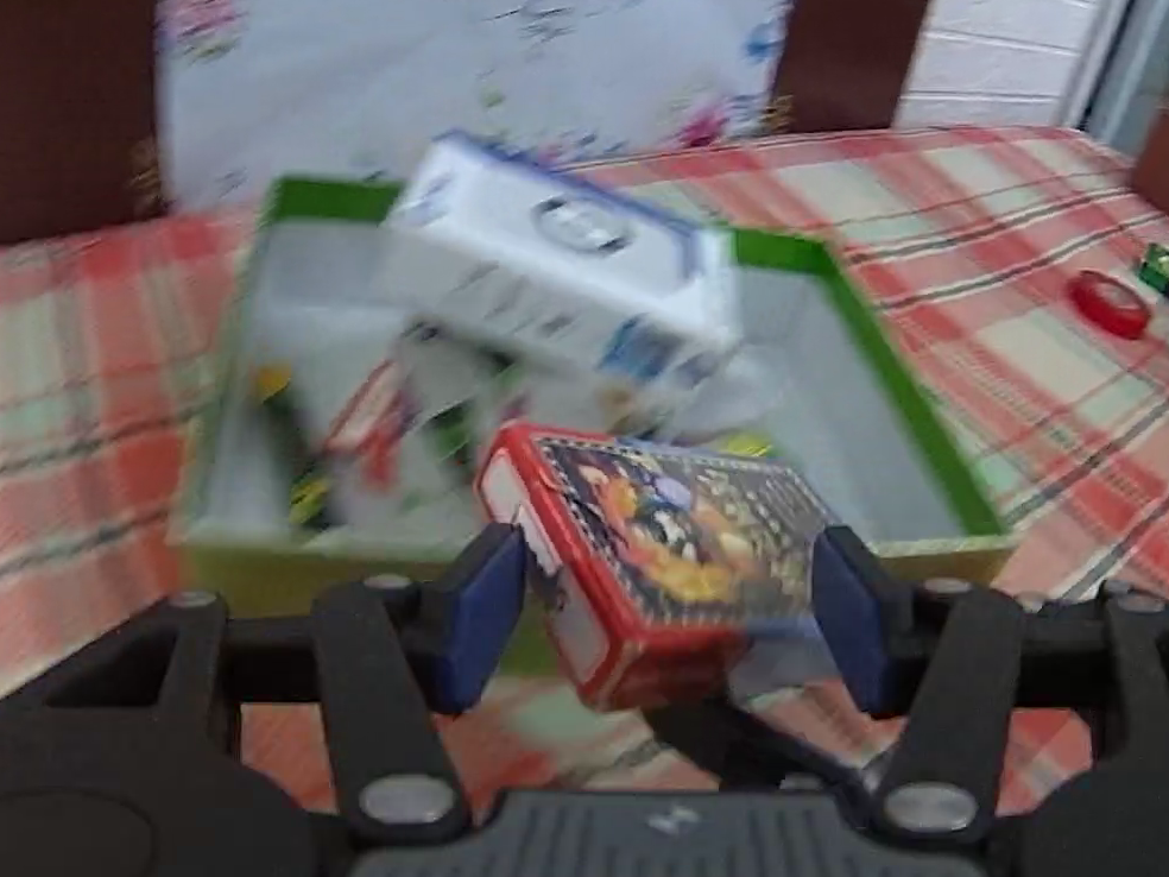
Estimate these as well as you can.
Operator: Which one is more in the foreground, the white carton or the green box?
Robot: the white carton
Operator: If you measured the white carton with a tape, what would you get along its longest side?
Robot: approx. 118 millimetres
